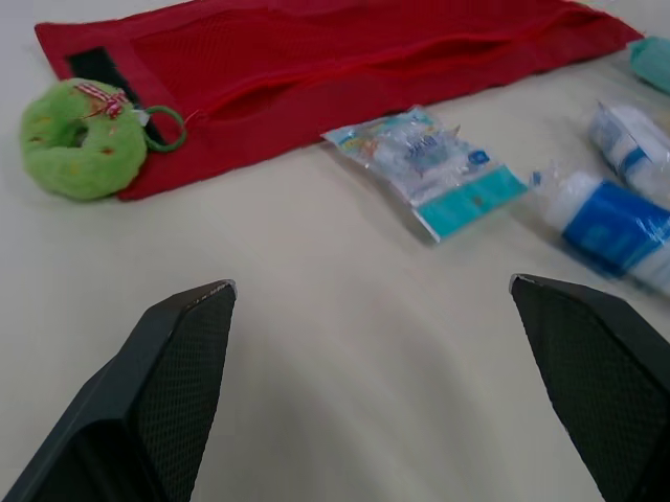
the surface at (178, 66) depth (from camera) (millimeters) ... 243
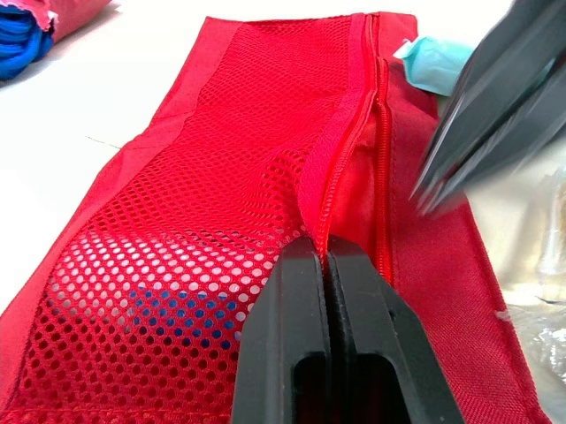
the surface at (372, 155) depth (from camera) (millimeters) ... 133
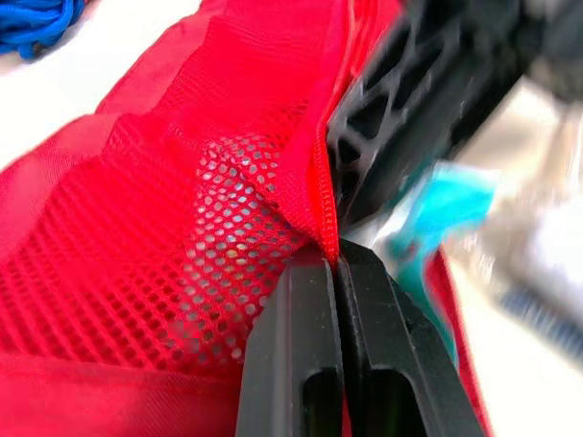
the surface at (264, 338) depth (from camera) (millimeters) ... 63
